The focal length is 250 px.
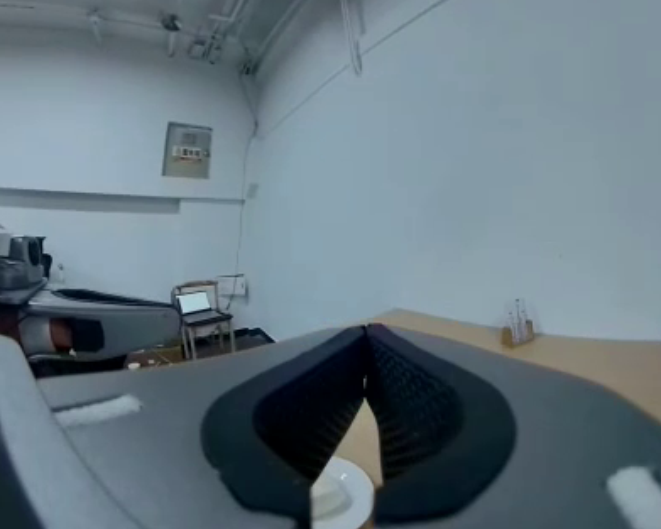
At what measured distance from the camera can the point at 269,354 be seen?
0.303 feet

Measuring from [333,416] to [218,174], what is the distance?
2.935 meters

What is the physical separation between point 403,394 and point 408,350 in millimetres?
16

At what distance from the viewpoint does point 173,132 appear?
2.243 m

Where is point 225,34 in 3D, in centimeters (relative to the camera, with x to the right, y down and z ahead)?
(-115.9, -218.6, 186.1)

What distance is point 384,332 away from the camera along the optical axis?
0.105 meters

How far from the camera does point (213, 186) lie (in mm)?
2577

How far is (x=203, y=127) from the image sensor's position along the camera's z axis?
7.821ft

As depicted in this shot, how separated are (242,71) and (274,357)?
3.385 m

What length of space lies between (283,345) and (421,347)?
0.168ft

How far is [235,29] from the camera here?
1.810m

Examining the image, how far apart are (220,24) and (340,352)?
297.6 centimetres

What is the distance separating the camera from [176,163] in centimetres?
233.8

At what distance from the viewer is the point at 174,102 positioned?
216.7cm

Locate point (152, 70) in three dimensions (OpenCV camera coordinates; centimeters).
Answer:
(-195.3, -186.0, 195.3)

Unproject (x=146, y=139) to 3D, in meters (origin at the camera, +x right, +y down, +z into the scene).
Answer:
(-1.884, -1.125, 2.122)

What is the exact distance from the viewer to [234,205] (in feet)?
8.931

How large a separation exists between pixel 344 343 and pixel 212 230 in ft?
9.431
